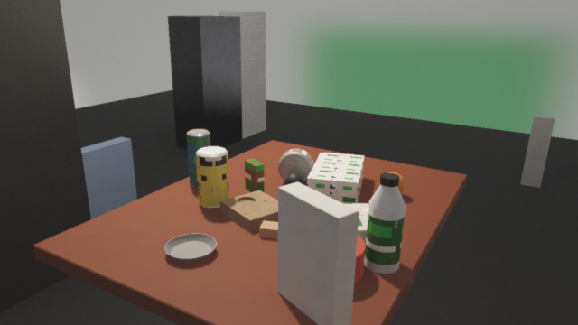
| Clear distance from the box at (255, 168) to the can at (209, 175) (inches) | 2.6 in |
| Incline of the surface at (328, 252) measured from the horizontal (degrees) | 90 deg |
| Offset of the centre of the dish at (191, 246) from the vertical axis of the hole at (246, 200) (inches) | 7.5 in |
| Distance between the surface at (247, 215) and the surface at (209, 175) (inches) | 4.9 in |
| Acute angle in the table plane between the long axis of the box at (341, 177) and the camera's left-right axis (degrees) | 77 deg |
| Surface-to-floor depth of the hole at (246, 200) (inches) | 0.3 in |
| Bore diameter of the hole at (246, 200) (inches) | 1.5 in |
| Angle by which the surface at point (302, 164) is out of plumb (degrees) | 0 deg |
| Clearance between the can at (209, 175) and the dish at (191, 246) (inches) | 5.2 in |
